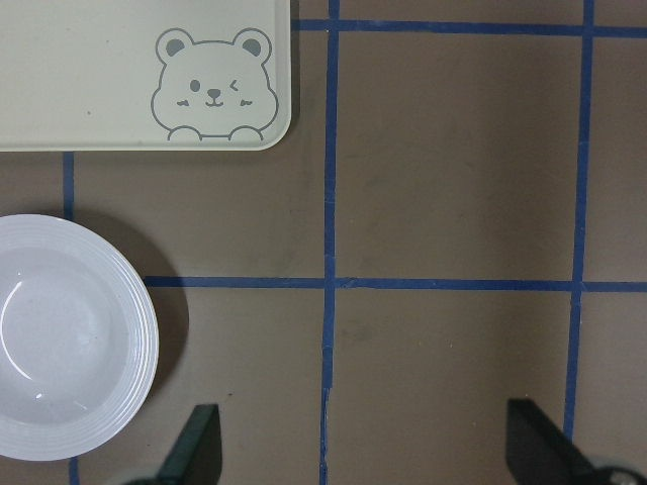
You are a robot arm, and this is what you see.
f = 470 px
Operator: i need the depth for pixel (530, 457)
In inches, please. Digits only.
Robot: 5.1
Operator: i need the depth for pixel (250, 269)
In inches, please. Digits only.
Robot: 17.3
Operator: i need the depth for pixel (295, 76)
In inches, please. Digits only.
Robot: 16.8
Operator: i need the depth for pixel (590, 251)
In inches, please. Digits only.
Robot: 17.4
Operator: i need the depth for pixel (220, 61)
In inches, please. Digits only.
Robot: 16.7
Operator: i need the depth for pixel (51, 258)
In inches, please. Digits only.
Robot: 16.4
